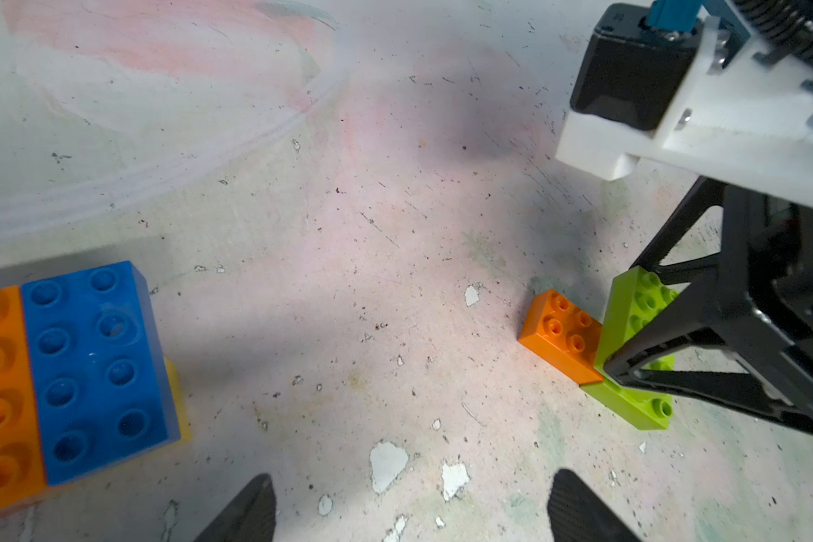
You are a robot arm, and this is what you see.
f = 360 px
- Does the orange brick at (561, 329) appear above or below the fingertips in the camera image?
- above
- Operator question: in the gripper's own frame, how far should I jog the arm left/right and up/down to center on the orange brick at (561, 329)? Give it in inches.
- 3.3 inches to the right, then 1.3 inches down
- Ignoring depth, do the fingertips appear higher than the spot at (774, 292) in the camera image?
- no
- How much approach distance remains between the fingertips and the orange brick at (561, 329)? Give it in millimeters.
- 107 millimeters
